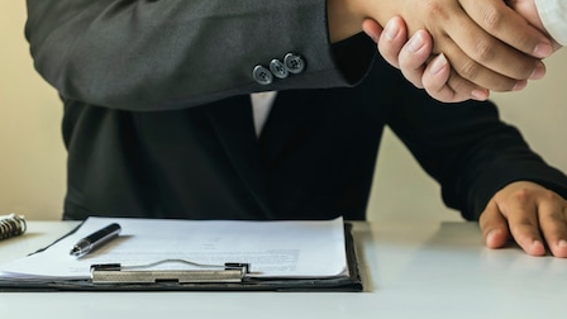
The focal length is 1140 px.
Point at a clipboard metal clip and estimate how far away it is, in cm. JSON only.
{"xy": [170, 274], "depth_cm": 68.1}
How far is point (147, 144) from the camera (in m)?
1.043
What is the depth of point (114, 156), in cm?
103.7
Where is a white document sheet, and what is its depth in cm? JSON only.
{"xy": [196, 248], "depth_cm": 75.8}
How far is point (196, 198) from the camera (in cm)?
104.9
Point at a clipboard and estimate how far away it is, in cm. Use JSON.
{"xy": [182, 280], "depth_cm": 67.9}
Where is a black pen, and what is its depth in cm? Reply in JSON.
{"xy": [95, 239], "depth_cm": 75.9}
